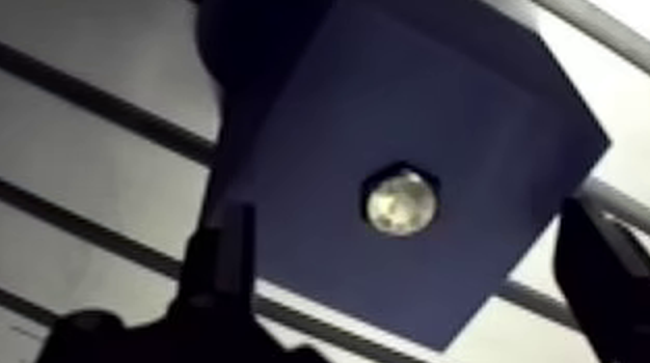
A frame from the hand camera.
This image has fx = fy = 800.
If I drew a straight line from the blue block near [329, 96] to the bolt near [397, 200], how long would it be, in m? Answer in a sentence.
From the blue block near [329, 96] to the bolt near [397, 200] it is 0.030 m.
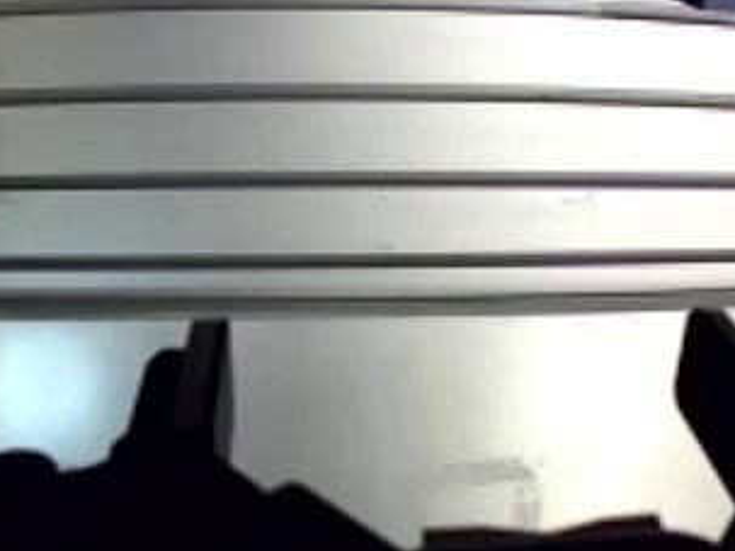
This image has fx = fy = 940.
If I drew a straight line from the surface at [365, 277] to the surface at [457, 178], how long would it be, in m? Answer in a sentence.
From the surface at [365, 277] to the surface at [457, 178] it is 0.079 m.
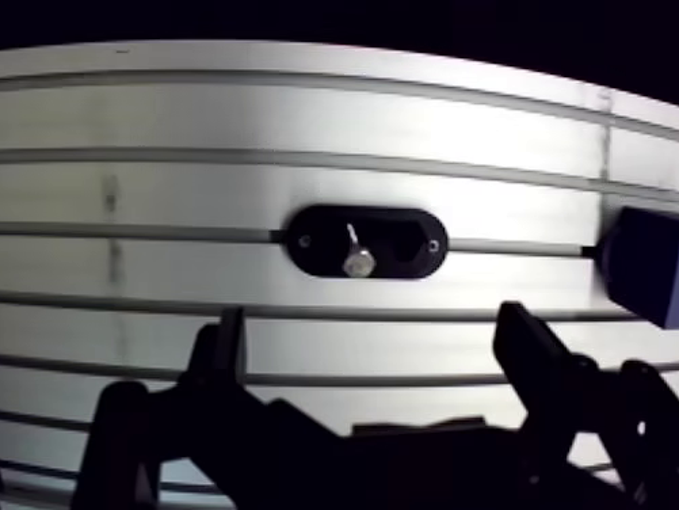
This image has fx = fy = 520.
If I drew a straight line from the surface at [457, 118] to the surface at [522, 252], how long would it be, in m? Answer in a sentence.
From the surface at [457, 118] to the surface at [522, 252] it is 0.107 m.
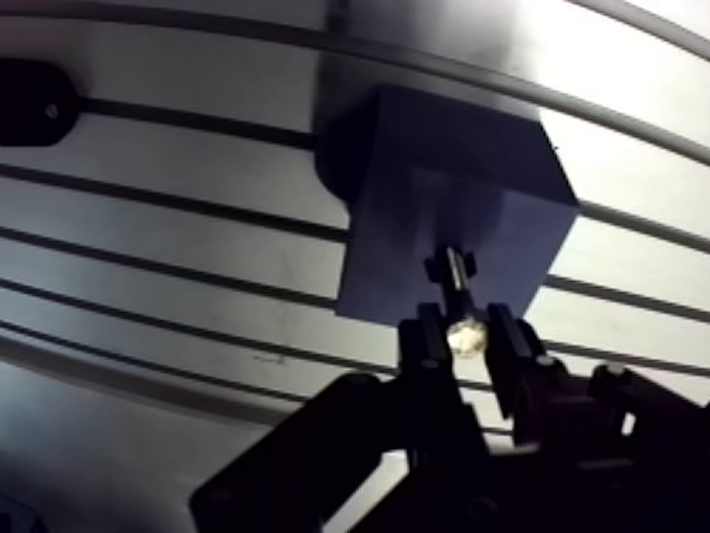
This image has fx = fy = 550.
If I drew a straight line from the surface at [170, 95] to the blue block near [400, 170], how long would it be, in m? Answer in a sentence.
From the surface at [170, 95] to the blue block near [400, 170] it is 0.127 m.
